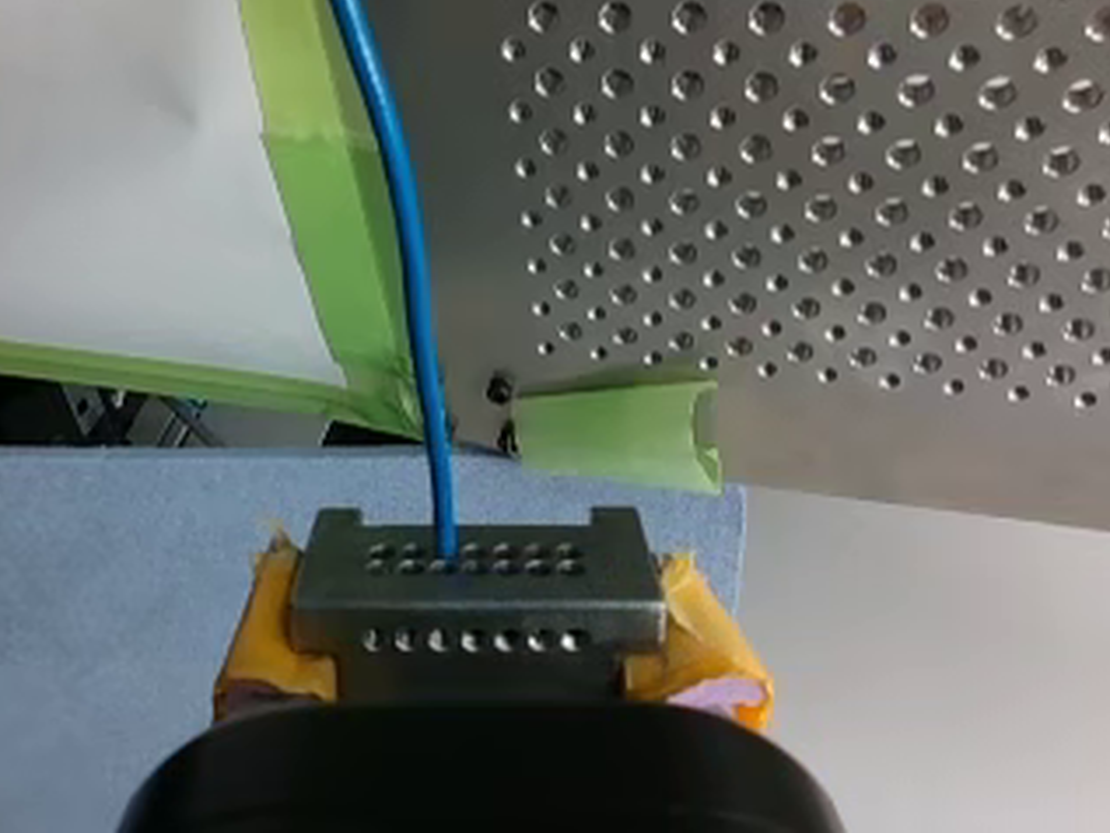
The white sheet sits 40 cm from the camera.
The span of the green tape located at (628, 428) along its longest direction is 8 cm.
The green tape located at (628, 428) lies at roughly 40 cm from the camera.
